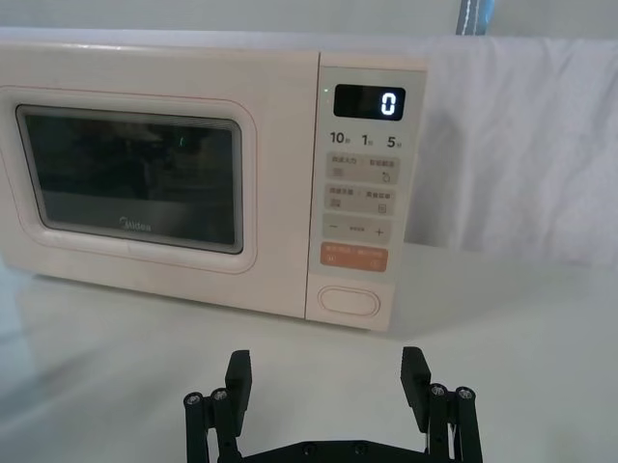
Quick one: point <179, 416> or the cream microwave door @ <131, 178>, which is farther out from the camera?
The cream microwave door @ <131, 178>.
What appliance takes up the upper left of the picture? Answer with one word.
Microwave
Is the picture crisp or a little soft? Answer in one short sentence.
The picture is a little soft, and small printed text is hard to read.
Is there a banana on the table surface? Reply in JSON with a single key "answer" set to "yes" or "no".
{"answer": "no"}
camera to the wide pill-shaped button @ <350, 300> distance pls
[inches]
13.9 inches.
